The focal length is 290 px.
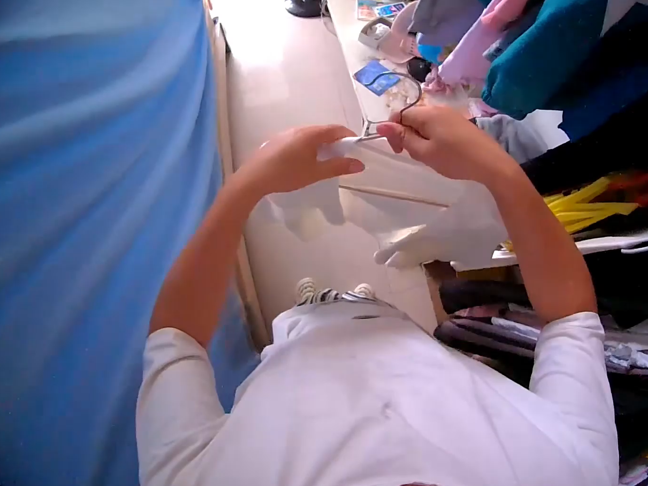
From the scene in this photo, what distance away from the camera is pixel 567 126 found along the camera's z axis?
1.014ft

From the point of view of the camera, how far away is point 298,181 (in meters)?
0.300

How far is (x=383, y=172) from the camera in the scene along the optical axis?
1.181 feet

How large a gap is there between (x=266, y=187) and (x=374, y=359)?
20.3 centimetres

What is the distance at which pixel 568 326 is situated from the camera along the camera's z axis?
0.208m

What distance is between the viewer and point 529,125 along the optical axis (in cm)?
78.9

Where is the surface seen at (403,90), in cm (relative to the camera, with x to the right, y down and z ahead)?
(29.8, -60.4, 100.9)

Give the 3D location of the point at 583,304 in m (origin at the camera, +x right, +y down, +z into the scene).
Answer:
(0.275, 0.071, 0.216)

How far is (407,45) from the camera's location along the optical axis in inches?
38.89

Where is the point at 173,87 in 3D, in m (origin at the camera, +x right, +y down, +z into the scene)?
(-0.395, -0.380, 0.590)

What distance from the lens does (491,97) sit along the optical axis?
38.9cm

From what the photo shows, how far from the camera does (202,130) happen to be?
72.9cm

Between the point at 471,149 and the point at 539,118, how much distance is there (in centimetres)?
95.0

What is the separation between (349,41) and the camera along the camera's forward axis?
106.2 centimetres
